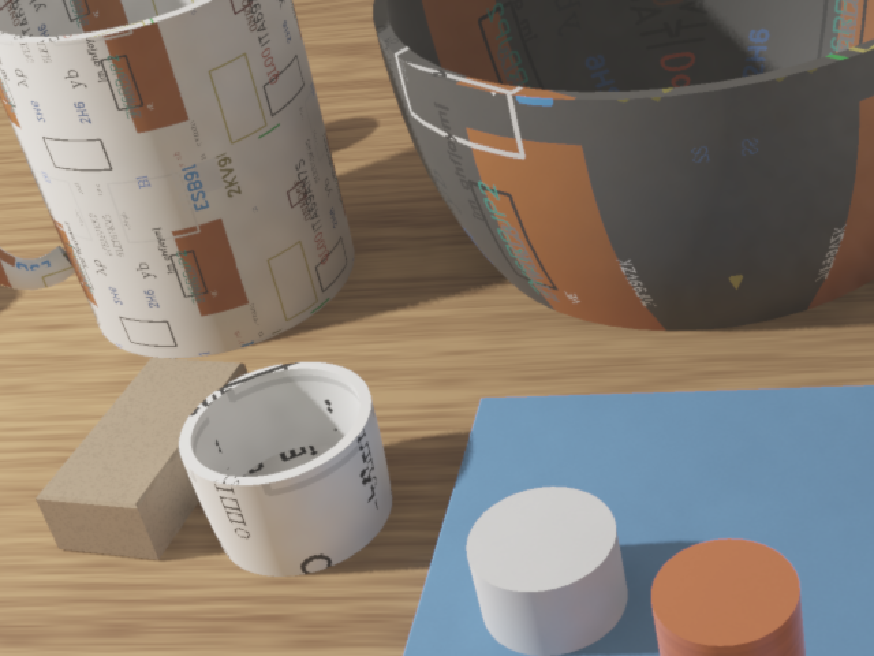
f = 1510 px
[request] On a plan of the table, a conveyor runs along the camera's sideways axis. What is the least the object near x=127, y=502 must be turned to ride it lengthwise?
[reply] roughly 69°
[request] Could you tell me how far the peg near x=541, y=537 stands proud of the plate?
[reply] roughly 19 mm
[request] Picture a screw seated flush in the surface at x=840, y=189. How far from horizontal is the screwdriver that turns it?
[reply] roughly 11°
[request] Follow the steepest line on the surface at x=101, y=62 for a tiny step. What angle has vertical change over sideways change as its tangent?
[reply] roughly 90°
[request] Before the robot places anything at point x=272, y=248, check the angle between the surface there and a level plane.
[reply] roughly 88°
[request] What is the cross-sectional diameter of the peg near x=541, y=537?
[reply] roughly 33 mm
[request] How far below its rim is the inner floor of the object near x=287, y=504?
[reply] roughly 25 mm
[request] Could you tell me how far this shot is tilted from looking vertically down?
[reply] roughly 57°
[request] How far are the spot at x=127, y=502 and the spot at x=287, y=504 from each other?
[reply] roughly 47 mm
